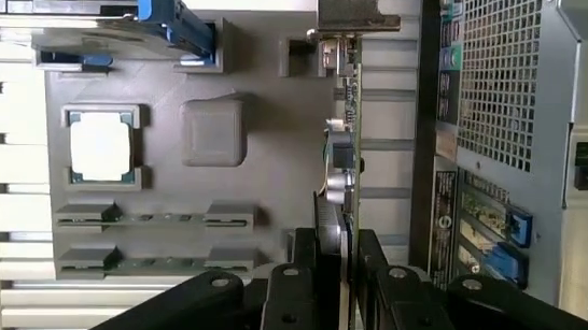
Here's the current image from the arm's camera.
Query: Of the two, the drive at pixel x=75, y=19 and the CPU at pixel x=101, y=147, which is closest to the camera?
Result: Closer: the drive
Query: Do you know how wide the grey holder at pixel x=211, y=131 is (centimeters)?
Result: Maybe 3 cm.
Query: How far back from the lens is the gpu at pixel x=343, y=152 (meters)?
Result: 0.15 m, roughly.
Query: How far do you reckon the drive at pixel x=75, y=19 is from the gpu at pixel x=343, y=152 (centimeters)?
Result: Roughly 12 cm in a straight line.
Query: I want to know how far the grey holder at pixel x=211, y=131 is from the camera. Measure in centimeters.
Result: About 18 cm from the camera.
